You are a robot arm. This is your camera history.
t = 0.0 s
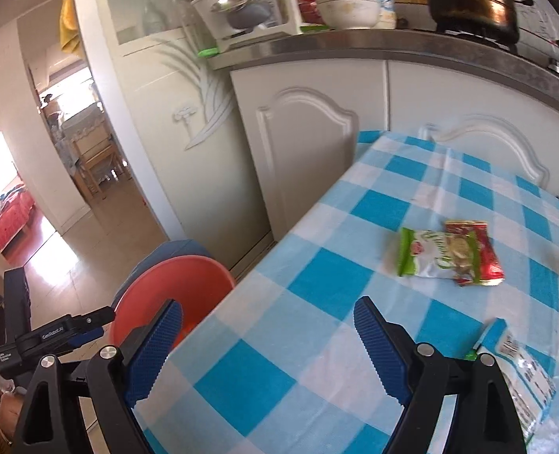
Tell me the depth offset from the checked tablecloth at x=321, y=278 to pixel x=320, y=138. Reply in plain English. About 324 millimetres.
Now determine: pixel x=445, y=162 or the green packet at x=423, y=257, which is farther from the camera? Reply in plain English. Pixel x=445, y=162 lies farther out.
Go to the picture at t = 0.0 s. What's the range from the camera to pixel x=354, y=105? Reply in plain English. It's 422 millimetres away.
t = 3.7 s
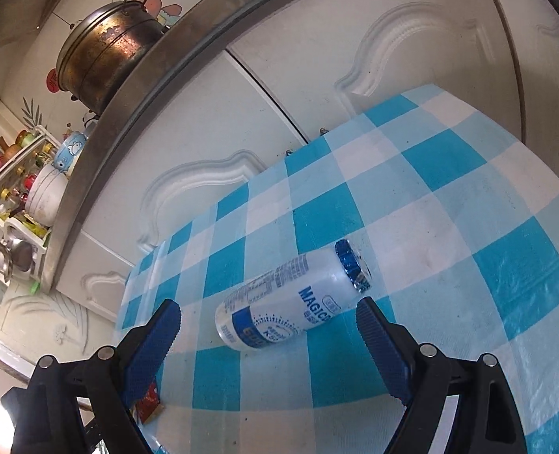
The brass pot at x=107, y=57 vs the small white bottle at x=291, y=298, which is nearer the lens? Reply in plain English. Pretty sure it's the small white bottle.
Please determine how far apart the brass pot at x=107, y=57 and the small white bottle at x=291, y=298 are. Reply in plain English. Roughly 512 millimetres in a straight line.
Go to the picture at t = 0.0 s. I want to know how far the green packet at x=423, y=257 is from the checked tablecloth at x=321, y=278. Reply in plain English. Around 91 millimetres, point to point.
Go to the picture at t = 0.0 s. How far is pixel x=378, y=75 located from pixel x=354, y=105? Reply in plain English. Best guess: 86 millimetres.
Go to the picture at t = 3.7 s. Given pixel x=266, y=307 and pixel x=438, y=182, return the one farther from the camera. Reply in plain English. It would be pixel x=438, y=182.
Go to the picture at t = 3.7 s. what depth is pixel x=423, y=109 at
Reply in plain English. The depth is 198 millimetres.
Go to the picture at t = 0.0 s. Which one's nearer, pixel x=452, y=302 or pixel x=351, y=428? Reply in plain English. Going with pixel x=351, y=428.
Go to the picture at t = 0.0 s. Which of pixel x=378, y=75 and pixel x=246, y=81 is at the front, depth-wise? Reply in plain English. That's pixel x=378, y=75.
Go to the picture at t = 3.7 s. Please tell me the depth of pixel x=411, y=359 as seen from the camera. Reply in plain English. Looks like 65 millimetres.
